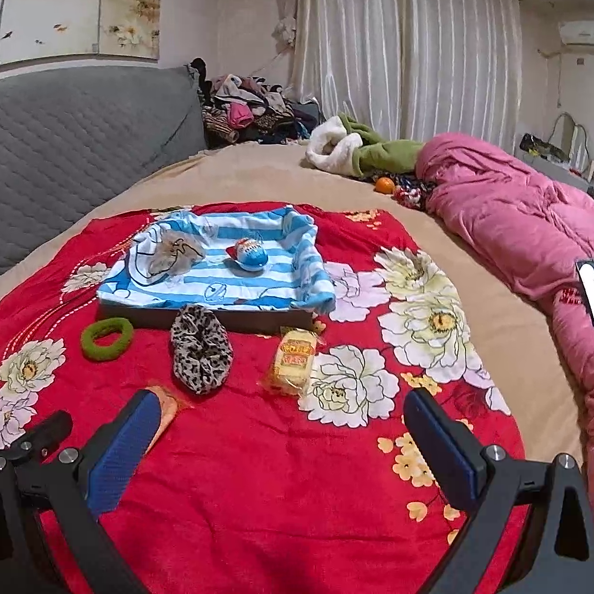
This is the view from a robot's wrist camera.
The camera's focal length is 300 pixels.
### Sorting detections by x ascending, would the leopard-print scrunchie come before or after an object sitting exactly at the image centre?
before

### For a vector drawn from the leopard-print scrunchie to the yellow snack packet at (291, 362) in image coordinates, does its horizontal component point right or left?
right

